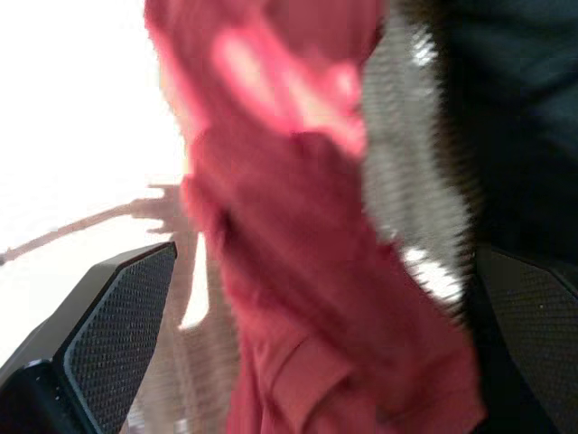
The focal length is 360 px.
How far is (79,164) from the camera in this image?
13.2 cm

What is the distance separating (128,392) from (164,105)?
10.7 centimetres

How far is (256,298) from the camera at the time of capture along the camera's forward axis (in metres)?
0.122

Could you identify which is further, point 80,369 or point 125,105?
point 125,105

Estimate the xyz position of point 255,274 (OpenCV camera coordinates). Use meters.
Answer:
(-0.012, 0.019, 0.123)

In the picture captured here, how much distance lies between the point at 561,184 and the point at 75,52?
0.198m

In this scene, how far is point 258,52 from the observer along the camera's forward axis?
0.449 ft

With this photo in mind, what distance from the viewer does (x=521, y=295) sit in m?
0.086

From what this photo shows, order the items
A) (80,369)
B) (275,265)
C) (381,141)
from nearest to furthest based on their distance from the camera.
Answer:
(80,369), (275,265), (381,141)

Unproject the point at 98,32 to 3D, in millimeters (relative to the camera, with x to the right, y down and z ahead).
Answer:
(-75, -74, 137)

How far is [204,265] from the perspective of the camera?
0.469ft

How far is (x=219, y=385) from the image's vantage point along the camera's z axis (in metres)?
0.141

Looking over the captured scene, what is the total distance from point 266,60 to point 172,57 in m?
0.036

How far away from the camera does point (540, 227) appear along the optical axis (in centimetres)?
14.7

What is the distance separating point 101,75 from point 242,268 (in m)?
0.094

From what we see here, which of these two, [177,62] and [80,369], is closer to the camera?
[80,369]

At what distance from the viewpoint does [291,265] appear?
0.401ft

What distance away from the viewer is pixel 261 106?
0.446ft

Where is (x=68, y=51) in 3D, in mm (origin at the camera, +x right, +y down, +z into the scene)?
(-85, -64, 134)

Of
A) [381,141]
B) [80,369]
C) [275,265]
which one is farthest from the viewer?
[381,141]

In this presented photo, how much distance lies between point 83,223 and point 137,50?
0.236ft

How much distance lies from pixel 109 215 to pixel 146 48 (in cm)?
6.9

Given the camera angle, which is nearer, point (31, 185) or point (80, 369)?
point (80, 369)
